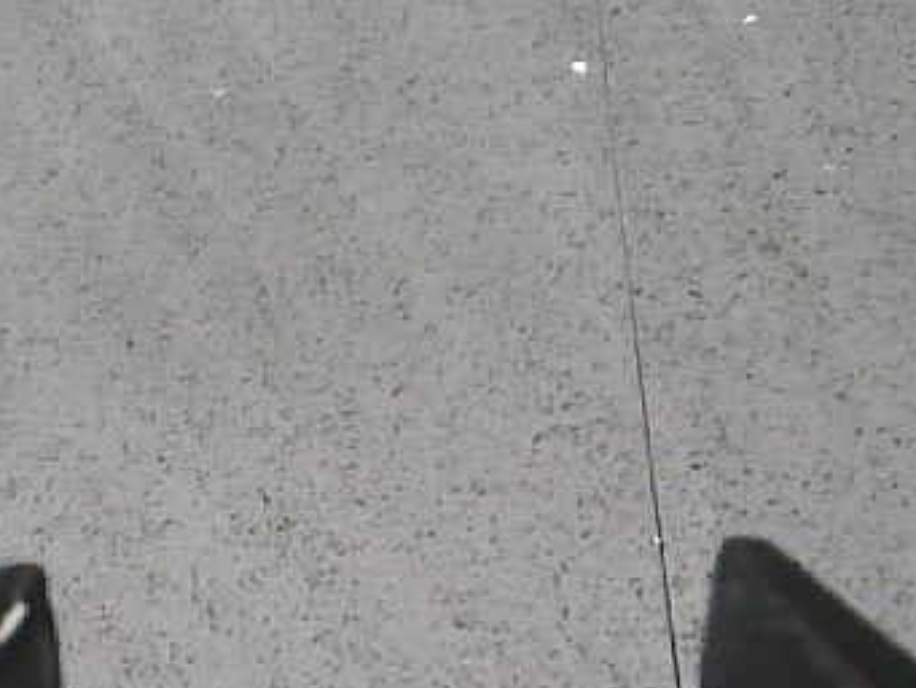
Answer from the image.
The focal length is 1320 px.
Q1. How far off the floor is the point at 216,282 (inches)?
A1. 0.0 inches.

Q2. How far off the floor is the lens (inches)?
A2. 13.0 inches.

